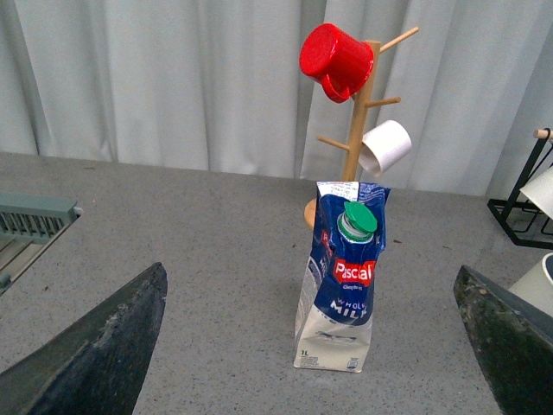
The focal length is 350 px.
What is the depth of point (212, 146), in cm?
72.5
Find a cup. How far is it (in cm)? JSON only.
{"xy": [334, 60], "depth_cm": 40.7}
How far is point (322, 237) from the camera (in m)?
0.312
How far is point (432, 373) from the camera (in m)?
0.376
